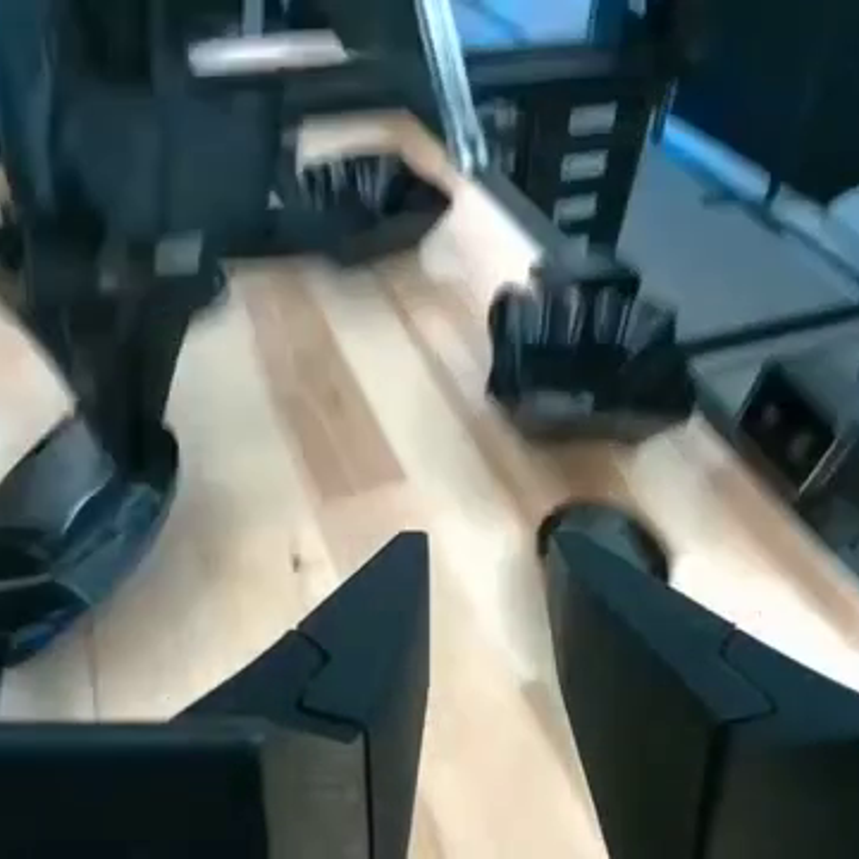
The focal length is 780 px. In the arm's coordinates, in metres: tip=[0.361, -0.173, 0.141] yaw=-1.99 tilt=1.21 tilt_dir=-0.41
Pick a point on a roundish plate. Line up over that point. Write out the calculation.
Roundish plate: pixel (65, 526)
Going straight down, the gripper lands: below the picture
Offset right in the picture: about -0.136 m
Offset up in the picture: about 0.111 m
Picture right, in the arm's axes = (cos(yaw), sin(yaw)) = (cos(-1.99), sin(-1.99)) = (-0.407, -0.913)
Picture up, in the arm's axes = (-sin(yaw), cos(yaw)) = (0.913, -0.407)
Move = offset right * picture right + offset up * picture up = -0.136 * (-0.407, -0.913) + 0.111 * (0.913, -0.407) = (0.157, 0.079) m
Goal = tip + move = (0.361, -0.173) + (0.157, 0.079) = (0.518, -0.094) m
Distance to move = sqrt(0.157^2 + 0.079^2) = 0.176 m
Lined up already (within 0.02 m)? 0.176 >= 0.02, so no
